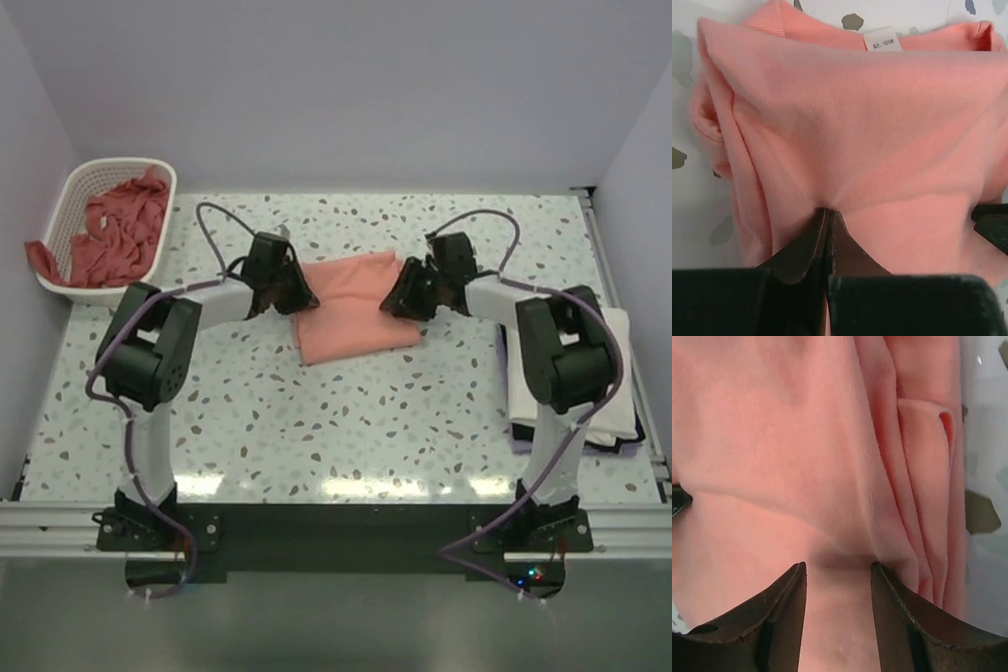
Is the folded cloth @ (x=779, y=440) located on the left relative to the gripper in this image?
yes
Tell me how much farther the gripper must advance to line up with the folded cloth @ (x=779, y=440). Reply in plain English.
Measured along the approach axis, the fingertips are short of the folded cloth @ (x=779, y=440) by 46mm.
